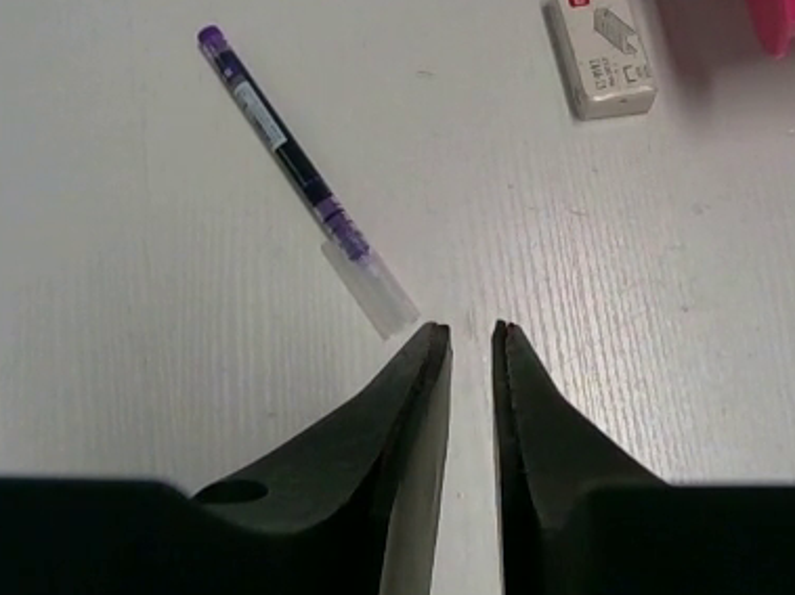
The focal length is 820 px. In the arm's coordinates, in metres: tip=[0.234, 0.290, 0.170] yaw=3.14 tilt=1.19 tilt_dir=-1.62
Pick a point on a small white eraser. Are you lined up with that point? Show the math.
Small white eraser: at (600, 47)
Spot straight below the gripper: (437, 424)
Gap right in the image ≈ 0.059 m
Gap up in the image ≈ 0.146 m
Image right, in the arm's axes = (cos(yaw), sin(yaw)) = (cos(3.14), sin(3.14)) = (-1.000, 0.002)
Image up, in the arm's axes = (-sin(yaw), cos(yaw)) = (-0.002, -1.000)
Move = gap right × image right + gap up × image up = 0.059 × (-1.000, 0.002) + 0.146 × (-0.002, -1.000) = (-0.059, -0.146) m
Target = tip + move = (0.234, 0.290) + (-0.059, -0.146) = (0.175, 0.144) m
Length of the move = √((-0.059)² + (-0.146)²) = 0.157 m
Lined up (within 0.02 m)? 0.157 ≥ 0.02, so no
